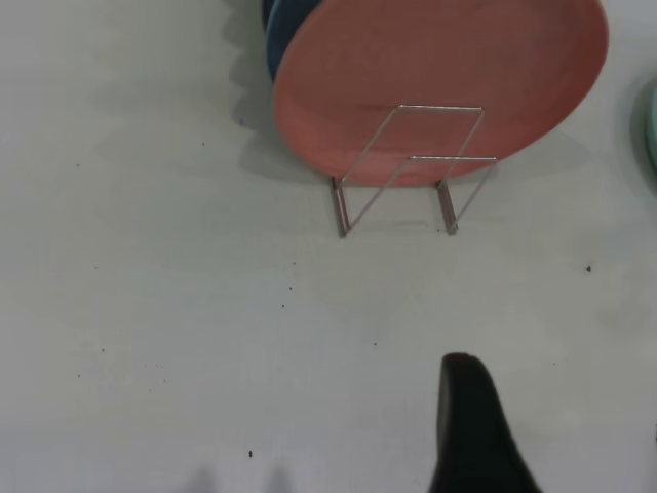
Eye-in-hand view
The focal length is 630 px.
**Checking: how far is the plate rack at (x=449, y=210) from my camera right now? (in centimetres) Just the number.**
40.3

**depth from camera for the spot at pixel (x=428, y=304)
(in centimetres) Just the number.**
37.1

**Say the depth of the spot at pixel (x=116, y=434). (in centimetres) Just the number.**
30.7

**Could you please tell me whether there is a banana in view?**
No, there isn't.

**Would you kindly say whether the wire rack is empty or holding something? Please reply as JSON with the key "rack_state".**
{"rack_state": "holding something"}

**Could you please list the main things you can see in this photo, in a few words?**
Reddish plate, dark blue item behind it, wire rack, green item at the edge, black gripper finger, pale surface.

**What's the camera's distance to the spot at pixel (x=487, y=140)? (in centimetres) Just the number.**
37.6

